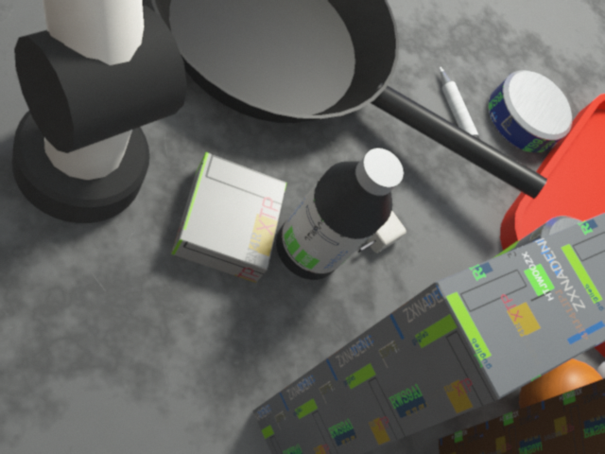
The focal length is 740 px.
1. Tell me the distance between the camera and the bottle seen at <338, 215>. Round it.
0.53 m
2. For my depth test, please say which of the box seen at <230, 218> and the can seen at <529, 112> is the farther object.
The can
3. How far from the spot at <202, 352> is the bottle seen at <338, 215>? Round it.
0.14 m
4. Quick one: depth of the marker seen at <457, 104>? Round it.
0.75 m
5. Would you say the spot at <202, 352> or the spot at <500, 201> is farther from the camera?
The spot at <500, 201>
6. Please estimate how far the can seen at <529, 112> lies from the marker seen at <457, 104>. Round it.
0.07 m
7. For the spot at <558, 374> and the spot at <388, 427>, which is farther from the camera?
The spot at <558, 374>
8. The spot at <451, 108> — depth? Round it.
0.75 m
